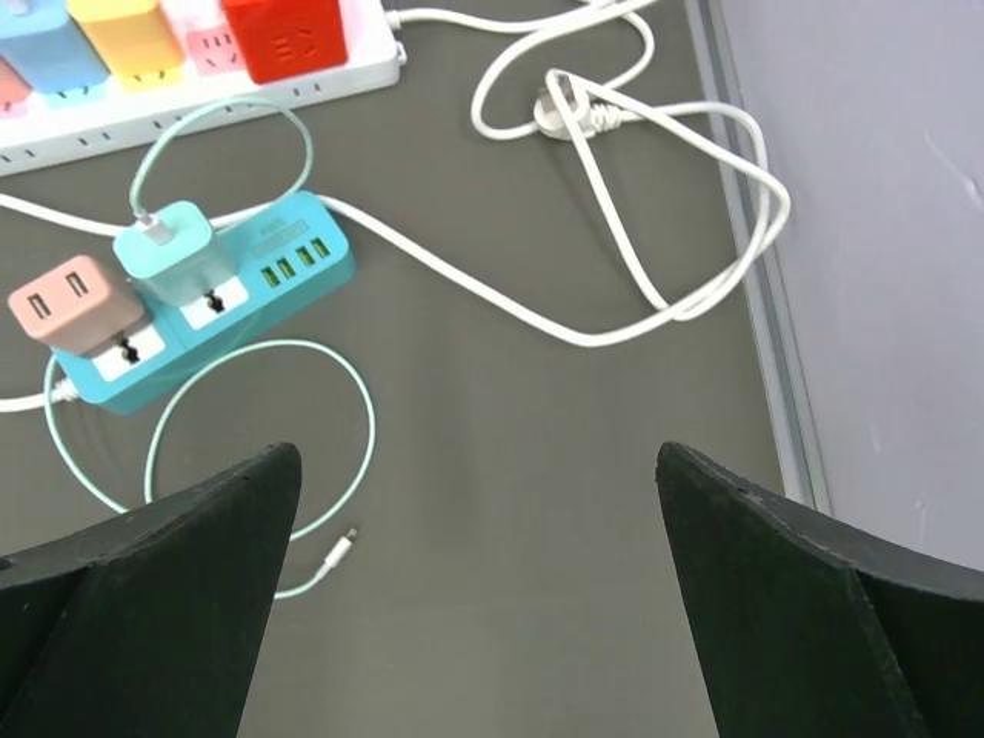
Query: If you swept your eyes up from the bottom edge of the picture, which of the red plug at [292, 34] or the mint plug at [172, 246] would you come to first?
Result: the mint plug
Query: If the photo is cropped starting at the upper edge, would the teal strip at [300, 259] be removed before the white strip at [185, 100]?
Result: no
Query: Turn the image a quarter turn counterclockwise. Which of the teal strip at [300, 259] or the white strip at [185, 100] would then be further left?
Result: the white strip
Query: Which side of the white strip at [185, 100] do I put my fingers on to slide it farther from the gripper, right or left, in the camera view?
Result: right
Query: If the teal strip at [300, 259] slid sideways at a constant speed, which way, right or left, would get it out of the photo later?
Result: right
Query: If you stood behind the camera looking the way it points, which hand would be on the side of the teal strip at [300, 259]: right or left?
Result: left
